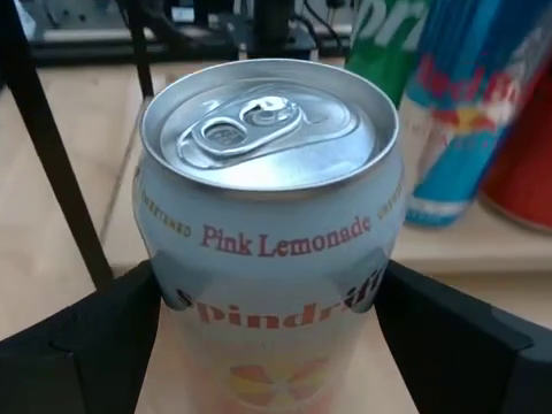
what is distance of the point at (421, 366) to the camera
Estimated at 0.086 m.

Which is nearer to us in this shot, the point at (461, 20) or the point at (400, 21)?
The point at (461, 20) is closer to the camera.

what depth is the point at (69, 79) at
Its depth is about 0.450 m.

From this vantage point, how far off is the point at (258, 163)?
Somewhere near 0.074 m.

